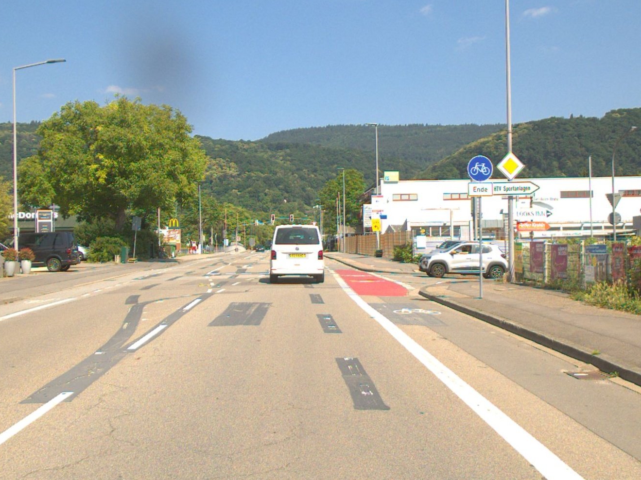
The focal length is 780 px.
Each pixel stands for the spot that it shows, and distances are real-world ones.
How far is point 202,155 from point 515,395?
5475 centimetres

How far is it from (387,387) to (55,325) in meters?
9.00

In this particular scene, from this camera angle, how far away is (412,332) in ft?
43.4

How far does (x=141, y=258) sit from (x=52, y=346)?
48297 millimetres

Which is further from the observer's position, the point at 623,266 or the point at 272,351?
the point at 623,266

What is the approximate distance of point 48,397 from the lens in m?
7.80

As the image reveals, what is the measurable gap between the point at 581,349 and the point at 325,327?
461 centimetres

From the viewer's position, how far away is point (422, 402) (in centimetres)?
762

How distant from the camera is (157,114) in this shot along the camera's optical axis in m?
58.9

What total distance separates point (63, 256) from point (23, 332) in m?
26.3

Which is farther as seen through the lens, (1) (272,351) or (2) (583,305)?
(2) (583,305)

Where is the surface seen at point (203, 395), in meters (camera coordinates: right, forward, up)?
(-1.16, 7.78, -1.47)

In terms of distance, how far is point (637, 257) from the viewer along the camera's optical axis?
1559 cm

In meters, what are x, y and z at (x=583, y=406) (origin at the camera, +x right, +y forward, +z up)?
(2.48, 7.46, -1.50)

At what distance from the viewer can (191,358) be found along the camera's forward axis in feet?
33.8

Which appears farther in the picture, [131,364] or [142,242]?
[142,242]

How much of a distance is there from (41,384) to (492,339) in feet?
22.8

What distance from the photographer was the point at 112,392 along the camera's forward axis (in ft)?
26.3

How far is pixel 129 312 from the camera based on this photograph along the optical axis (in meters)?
17.3

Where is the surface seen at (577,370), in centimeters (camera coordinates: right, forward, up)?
(320, 988, -155)

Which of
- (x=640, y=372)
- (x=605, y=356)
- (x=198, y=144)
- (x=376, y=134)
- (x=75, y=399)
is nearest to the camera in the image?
(x=75, y=399)

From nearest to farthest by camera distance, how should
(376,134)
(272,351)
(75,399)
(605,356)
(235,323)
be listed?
(75,399), (605,356), (272,351), (235,323), (376,134)

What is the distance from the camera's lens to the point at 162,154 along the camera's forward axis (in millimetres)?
54350
